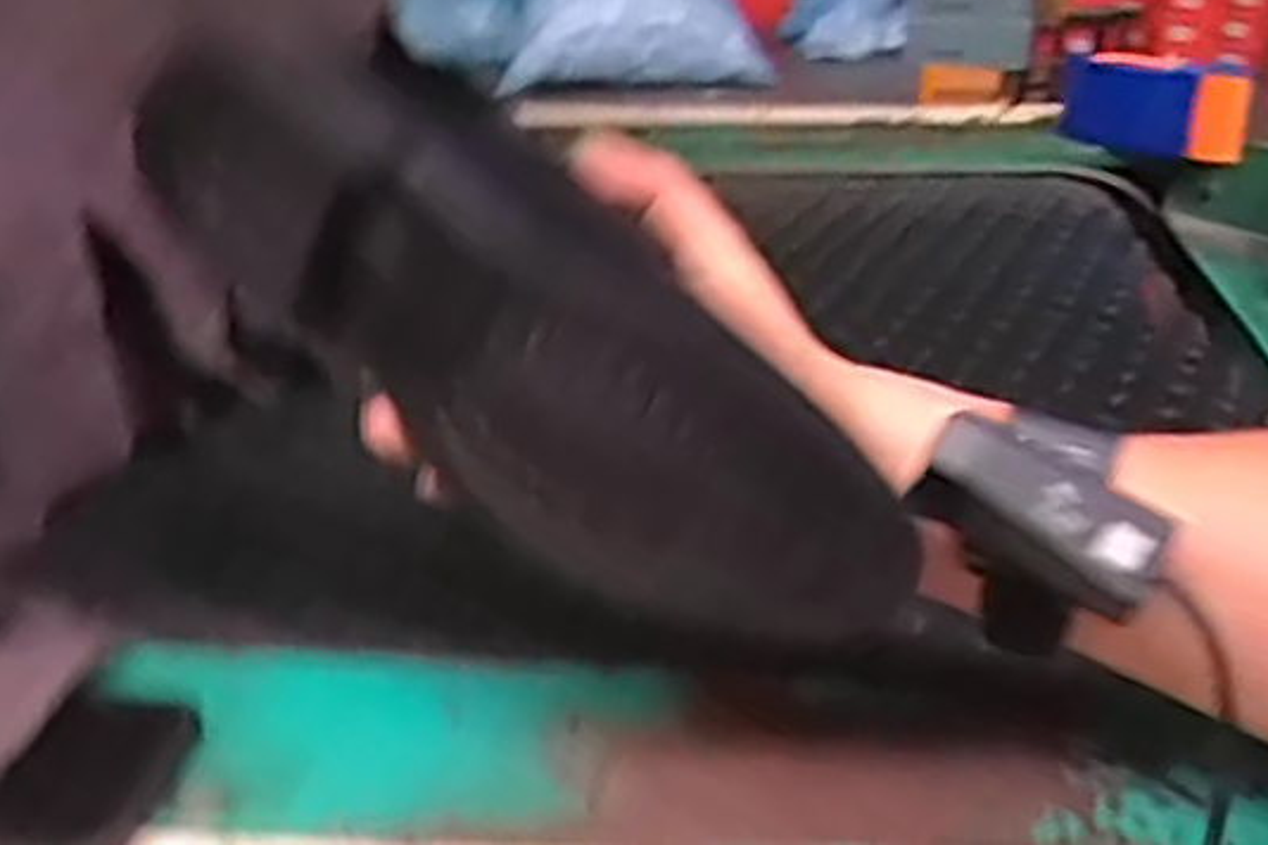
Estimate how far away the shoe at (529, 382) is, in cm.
43.4
